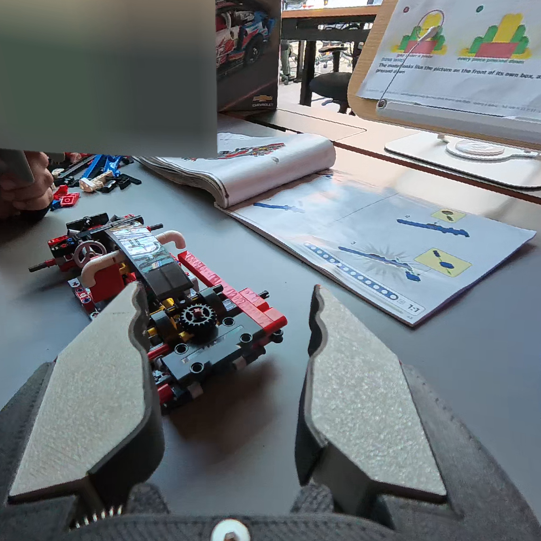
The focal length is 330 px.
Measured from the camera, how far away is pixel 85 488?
0.168 ft

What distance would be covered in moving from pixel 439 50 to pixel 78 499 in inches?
22.34

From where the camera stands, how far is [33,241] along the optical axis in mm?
342

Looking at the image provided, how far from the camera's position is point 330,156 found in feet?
1.612

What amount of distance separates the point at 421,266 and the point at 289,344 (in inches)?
6.04

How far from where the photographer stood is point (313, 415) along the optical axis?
0.072 meters

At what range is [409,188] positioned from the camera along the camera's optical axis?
461 mm

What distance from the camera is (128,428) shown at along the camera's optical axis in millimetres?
63

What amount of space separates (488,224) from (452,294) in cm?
13.6

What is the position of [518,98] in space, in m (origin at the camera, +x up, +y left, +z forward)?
(0.175, -0.258, 0.418)

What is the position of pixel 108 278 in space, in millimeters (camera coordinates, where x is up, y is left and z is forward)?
(-7, 117, 221)

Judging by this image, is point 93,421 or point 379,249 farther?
point 379,249

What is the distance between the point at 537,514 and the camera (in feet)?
0.506

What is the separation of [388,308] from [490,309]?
7.8 centimetres

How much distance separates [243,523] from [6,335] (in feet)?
0.900

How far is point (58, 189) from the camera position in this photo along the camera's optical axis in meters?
0.437

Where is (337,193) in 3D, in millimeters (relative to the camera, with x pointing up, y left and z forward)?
(89, -78, 436)

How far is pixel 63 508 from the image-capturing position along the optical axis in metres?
0.047

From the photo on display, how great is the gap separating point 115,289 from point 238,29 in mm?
705
